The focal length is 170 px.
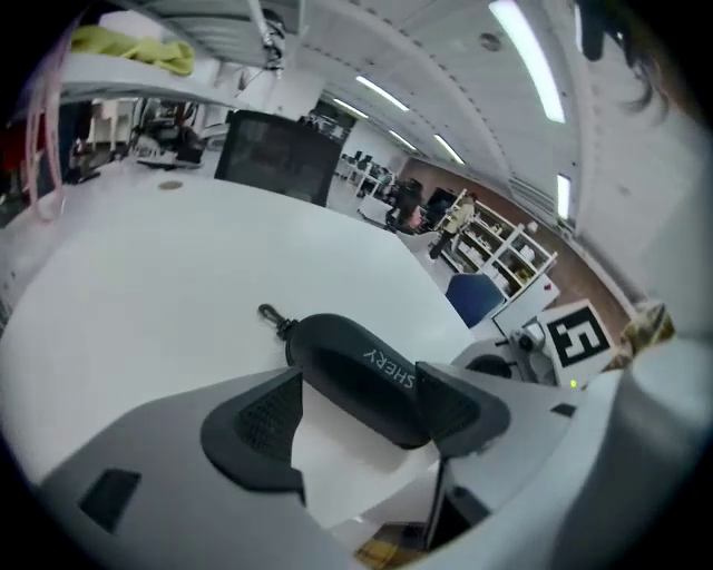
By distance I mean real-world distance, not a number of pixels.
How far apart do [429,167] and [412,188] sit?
410.3cm

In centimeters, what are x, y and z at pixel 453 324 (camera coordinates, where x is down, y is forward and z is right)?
(10.1, 37.9, 23.2)

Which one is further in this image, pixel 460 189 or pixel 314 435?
pixel 460 189

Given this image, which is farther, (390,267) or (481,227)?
(481,227)

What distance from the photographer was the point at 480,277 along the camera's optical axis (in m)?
1.059

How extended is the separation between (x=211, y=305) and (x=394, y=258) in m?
0.434

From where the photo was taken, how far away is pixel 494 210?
339.1 centimetres

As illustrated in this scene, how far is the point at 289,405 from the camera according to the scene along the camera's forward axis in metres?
0.067

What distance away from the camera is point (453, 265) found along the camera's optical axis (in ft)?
13.904

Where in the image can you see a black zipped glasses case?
(357, 373)

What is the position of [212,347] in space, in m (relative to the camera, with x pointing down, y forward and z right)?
(0.058, 0.119, -0.133)

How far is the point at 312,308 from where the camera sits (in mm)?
213

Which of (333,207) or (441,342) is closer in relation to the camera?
(441,342)

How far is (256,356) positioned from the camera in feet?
0.451

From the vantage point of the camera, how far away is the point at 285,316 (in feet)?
0.607

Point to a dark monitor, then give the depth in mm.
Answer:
(277, 155), 551 mm

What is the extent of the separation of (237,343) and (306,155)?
77.3 cm

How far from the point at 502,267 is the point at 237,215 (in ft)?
15.005

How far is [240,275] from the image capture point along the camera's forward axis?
0.188m
